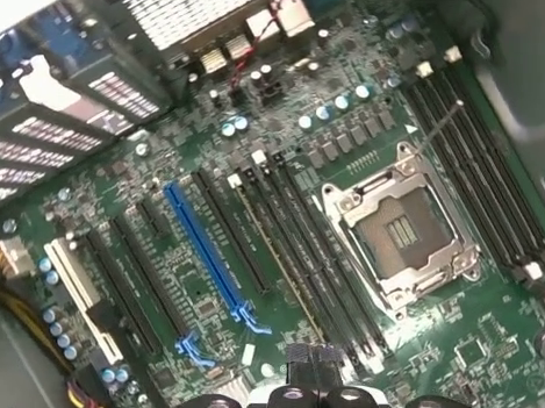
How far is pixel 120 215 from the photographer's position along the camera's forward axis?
0.987 ft

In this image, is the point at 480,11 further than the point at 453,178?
No

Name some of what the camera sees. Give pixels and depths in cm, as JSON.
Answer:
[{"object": "socket", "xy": [402, 233], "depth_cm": 29.6}, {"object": "motherboard", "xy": [264, 215], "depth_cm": 29.9}]

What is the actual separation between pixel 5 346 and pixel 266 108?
0.21m

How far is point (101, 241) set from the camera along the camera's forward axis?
0.987ft

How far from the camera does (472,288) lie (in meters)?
0.30

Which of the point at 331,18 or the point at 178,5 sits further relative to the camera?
the point at 331,18

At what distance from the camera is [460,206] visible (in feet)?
0.97

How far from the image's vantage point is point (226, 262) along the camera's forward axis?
0.30 meters

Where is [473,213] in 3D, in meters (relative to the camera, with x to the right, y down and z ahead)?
(0.131, 0.006, 0.293)

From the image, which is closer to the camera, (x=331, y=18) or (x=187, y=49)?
(x=187, y=49)

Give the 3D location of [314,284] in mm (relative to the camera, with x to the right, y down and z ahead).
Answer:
(27, 52, 294)

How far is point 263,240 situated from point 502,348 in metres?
0.17

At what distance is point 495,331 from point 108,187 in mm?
272

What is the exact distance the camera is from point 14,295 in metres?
0.28

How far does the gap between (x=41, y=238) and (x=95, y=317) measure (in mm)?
69

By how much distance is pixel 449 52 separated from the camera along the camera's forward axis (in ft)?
0.91

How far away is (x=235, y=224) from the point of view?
29.2cm
